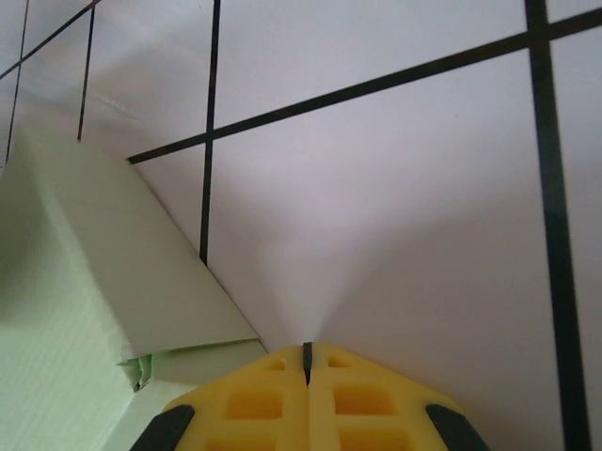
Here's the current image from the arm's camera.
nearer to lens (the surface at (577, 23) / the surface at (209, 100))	surface at (577, 23)
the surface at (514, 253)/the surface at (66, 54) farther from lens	surface at (66, 54)
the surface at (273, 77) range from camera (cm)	11.9
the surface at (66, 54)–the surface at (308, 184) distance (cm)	19.8
